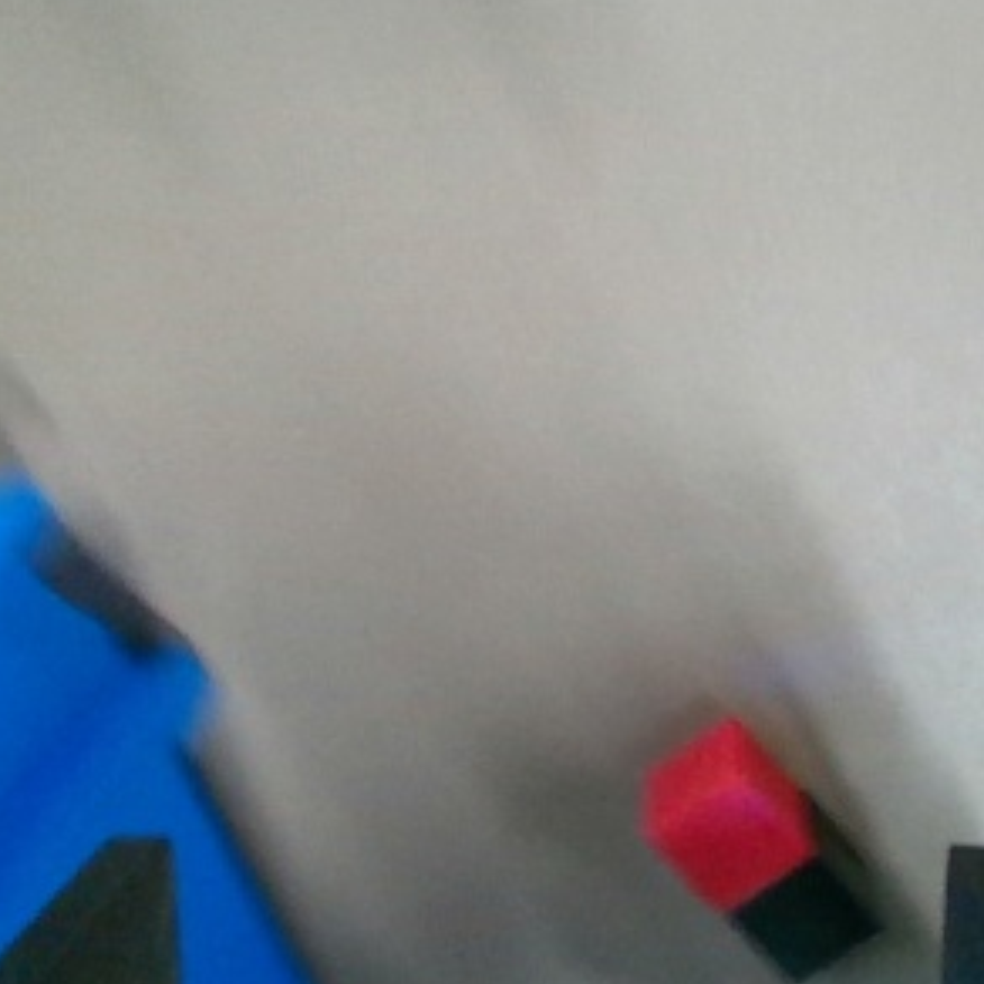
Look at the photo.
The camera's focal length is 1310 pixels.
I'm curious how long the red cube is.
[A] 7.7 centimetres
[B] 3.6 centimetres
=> A
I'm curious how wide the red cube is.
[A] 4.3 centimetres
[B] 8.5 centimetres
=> A
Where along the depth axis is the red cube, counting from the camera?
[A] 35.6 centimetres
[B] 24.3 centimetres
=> A
